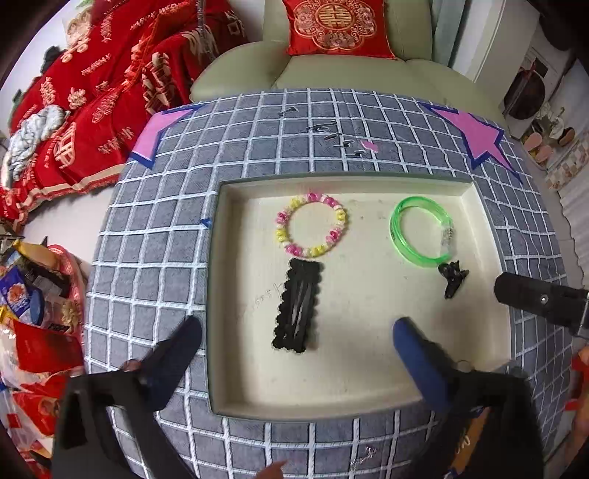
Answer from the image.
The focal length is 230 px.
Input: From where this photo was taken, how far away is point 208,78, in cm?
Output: about 46.4 cm
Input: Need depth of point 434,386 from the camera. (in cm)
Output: about 6.1 cm
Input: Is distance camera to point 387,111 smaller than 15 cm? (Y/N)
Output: N
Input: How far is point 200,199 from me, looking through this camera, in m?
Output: about 0.241 m
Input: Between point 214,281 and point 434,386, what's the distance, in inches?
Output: about 6.8 in
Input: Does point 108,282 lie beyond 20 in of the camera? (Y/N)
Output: N
